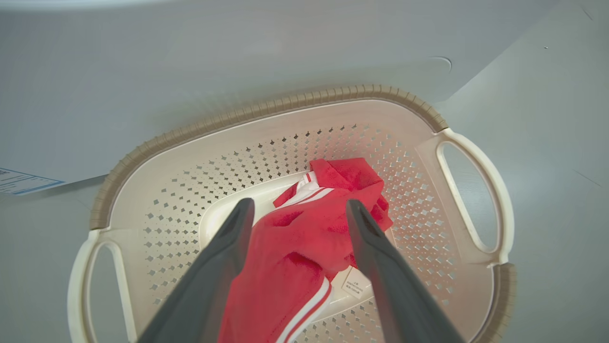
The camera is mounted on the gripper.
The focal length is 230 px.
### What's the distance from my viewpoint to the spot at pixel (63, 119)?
about 15.4 cm

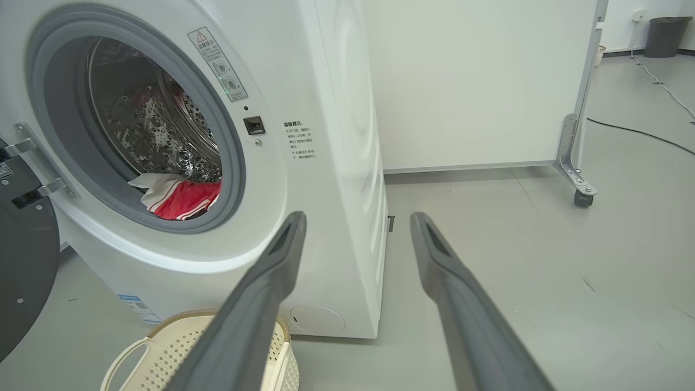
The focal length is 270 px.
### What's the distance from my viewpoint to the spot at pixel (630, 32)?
about 208.2 cm

